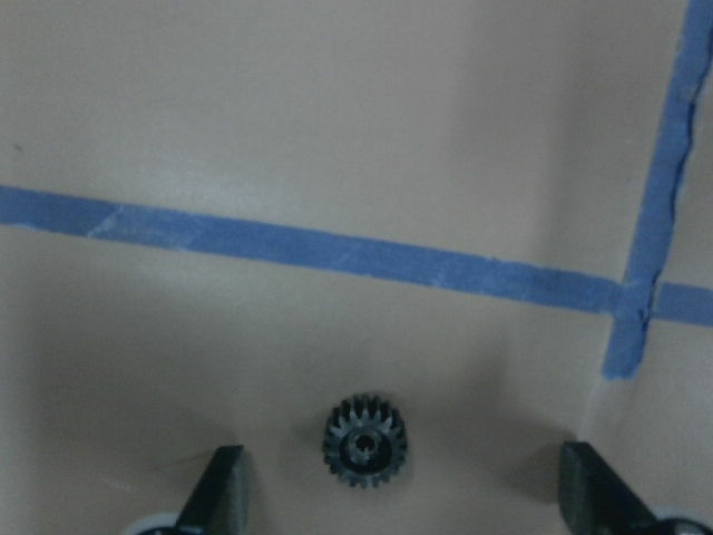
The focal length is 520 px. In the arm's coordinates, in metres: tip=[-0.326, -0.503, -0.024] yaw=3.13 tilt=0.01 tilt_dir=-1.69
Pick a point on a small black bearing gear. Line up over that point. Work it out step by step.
Small black bearing gear: pixel (367, 443)
Going straight down, the gripper lands at: (399, 454)
Error right in the picture ≈ -0.010 m
Error up in the picture ≈ 0.013 m
Picture right, in the arm's axes = (cos(yaw), sin(yaw)) = (cos(3.13), sin(3.13)) = (-1.000, 0.012)
Picture up, in the arm's axes = (-sin(yaw), cos(yaw)) = (-0.012, -1.000)
Move = error right × picture right + error up × picture up = -0.010 × (-1.000, 0.012) + 0.013 × (-0.012, -1.000) = (0.010, -0.013) m
Target = tip + move = (-0.326, -0.503) + (0.010, -0.013) = (-0.316, -0.516) m
Distance to move = √(0.010² + (-0.013)²) = 0.016 m
Lined up before the move (within 0.02 m)? 0.016 < 0.02, so yes
